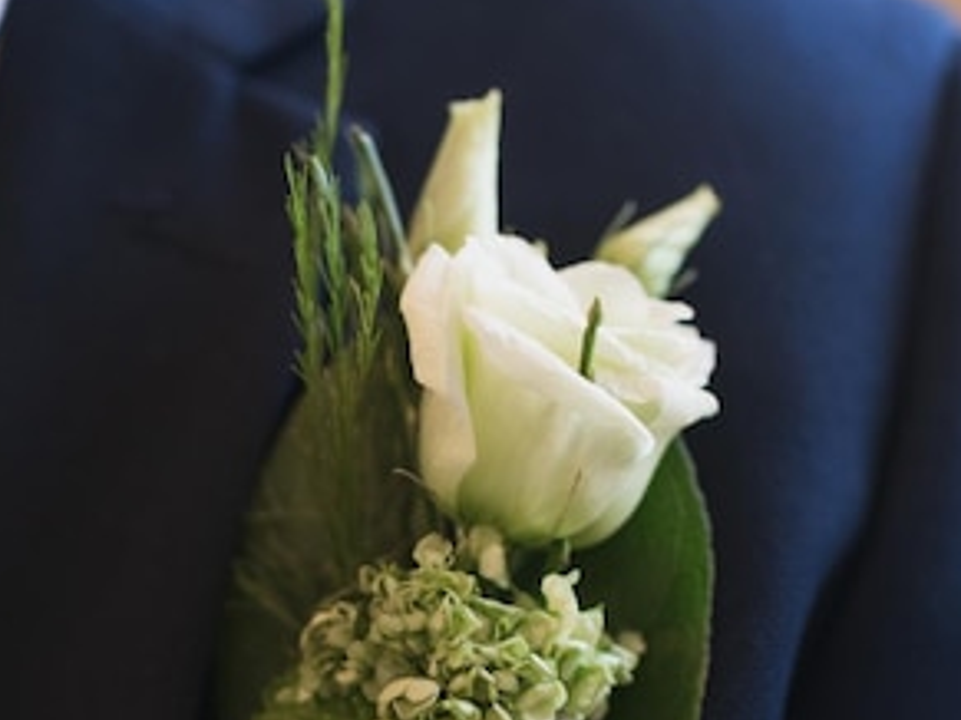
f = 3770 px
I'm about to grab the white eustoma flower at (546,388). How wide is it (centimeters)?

4.1 centimeters

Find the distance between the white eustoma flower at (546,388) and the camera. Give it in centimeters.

47.6 centimeters

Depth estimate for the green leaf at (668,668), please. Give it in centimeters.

51.7 centimeters

